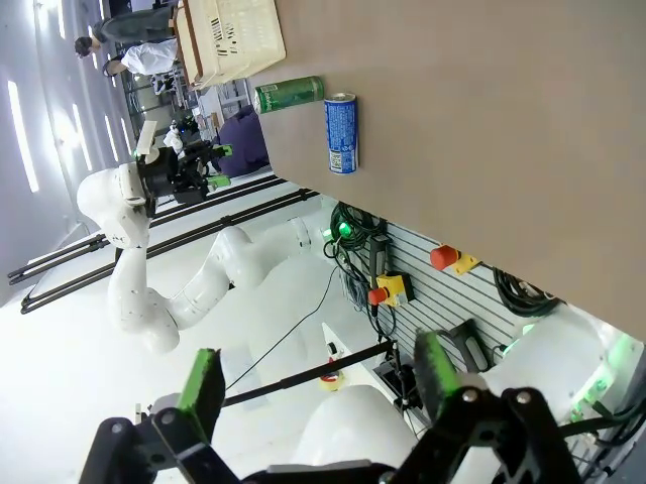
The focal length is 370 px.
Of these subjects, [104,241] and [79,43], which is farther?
[79,43]

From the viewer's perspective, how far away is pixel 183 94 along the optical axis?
7.11 metres

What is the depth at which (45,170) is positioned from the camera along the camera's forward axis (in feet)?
9.65

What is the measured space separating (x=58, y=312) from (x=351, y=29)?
5.980 ft

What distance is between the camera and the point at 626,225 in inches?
9.04

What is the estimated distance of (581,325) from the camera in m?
0.41

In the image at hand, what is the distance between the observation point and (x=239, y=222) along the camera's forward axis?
1725 mm

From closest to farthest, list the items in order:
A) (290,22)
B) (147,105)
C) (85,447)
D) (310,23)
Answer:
(310,23) < (290,22) < (85,447) < (147,105)

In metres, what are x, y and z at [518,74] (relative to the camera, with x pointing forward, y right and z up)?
(0.281, 0.186, 0.166)

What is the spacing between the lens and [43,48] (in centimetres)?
294.8

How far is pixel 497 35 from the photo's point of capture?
0.929ft

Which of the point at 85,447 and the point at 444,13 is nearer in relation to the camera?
the point at 444,13

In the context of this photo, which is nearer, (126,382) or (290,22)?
(290,22)

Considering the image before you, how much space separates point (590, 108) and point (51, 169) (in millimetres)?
4310

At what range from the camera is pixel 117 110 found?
6228 mm

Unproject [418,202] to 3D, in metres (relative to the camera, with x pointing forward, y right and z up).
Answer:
(0.515, 0.141, 0.069)

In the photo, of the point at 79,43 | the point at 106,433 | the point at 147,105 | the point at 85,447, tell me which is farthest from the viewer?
the point at 147,105

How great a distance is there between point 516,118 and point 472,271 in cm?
39.5

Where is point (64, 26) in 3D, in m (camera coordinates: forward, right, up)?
(3.562, -3.698, 3.200)

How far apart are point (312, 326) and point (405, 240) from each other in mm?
1134

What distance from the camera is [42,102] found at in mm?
2964

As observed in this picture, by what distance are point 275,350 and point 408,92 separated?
1583 millimetres

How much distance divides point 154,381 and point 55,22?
4.85 meters
